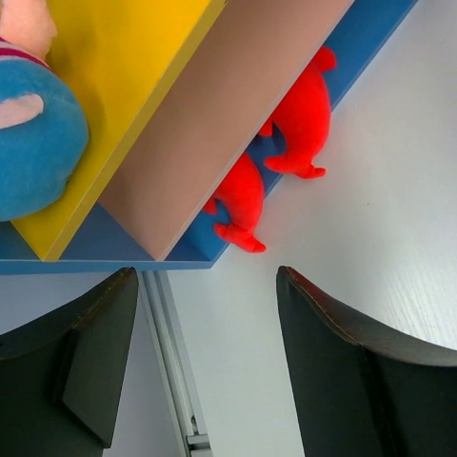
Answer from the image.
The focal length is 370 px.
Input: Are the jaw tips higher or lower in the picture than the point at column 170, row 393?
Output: higher
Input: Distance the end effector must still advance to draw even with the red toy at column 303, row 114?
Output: 10.3 in
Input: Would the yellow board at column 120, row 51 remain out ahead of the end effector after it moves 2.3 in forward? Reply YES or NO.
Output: YES
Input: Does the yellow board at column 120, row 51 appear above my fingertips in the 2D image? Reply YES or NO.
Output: YES
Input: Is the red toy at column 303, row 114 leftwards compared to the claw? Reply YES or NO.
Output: NO
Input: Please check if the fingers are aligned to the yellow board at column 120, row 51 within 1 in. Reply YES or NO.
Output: NO
